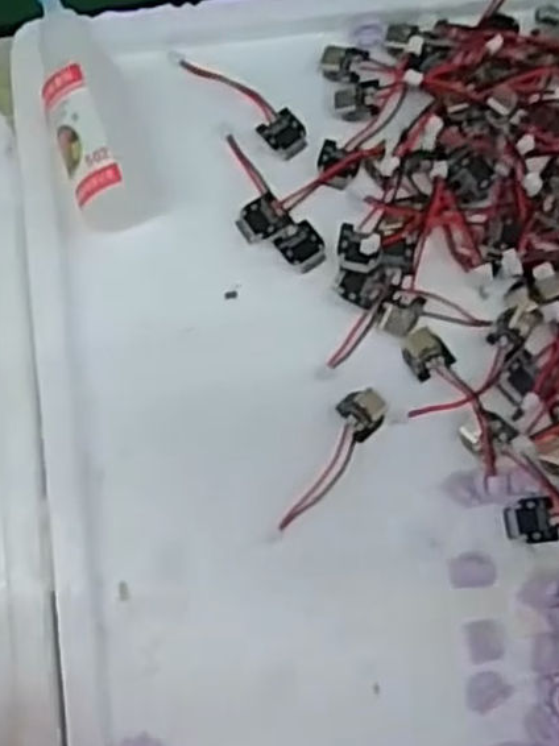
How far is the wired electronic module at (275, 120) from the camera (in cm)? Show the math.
Edge pixels: (179, 56), (291, 158)
Real size ≈ 4.6 cm
Apparent size = sqrt((291 - 179)^2 + (158 - 56)^2) = 151 px
Focal length ≈ 980 px
Depth = focal length * real size / apparent size = 980 * 4.6 / 151 = 29.9 cm
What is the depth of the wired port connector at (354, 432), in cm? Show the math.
Edge pixels: (381, 394), (277, 527)
Real size ≈ 4.7 cm
Apparent size = sqrt((381 - 277)^2 + (527 - 394)^2) = 169 px
Depth = focal length * real size / apparent size = 980 * 4.7 / 169 = 27.3 cm
